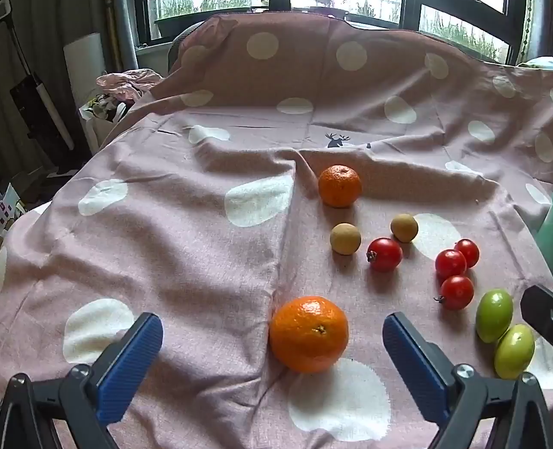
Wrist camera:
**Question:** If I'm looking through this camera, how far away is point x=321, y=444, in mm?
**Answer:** It's about 91 millimeters away.

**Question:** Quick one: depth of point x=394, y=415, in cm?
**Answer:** Its depth is about 12.0 centimeters.

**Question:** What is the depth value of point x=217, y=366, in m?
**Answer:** That's 0.121 meters.

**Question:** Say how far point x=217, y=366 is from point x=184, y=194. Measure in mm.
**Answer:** Around 185 millimeters, point to point.

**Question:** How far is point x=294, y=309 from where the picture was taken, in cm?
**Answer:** 13.9 centimeters or so.

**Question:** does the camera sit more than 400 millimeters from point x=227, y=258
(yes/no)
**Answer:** No.

